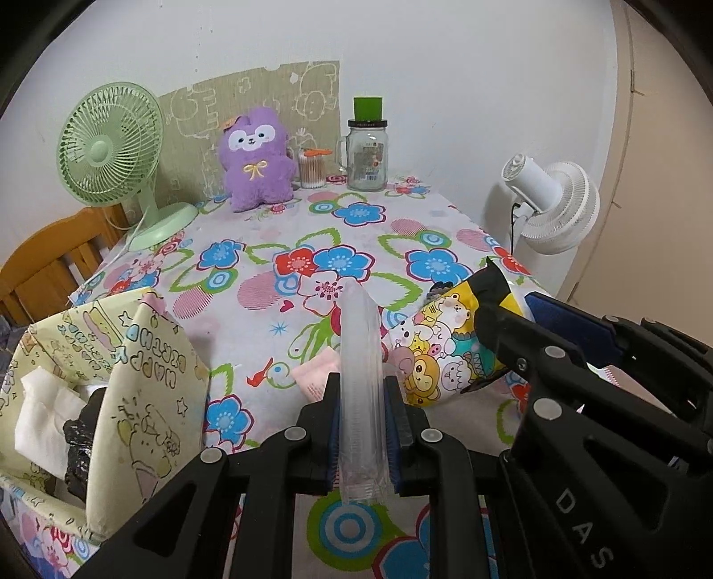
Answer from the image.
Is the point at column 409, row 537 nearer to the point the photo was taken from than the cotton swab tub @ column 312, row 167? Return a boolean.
True
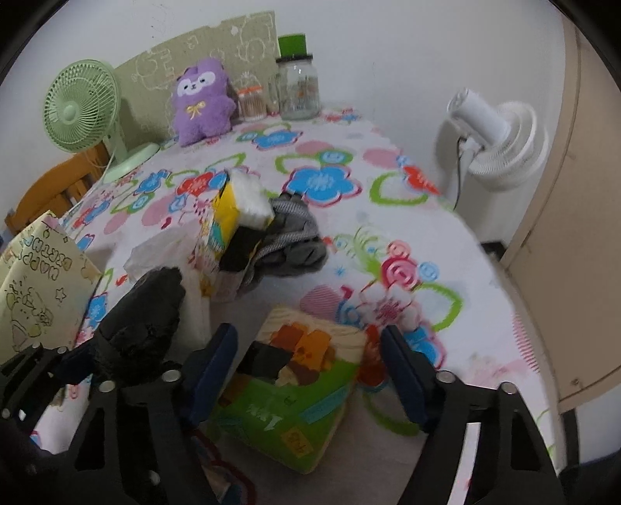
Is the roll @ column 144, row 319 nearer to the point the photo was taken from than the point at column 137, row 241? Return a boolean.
True
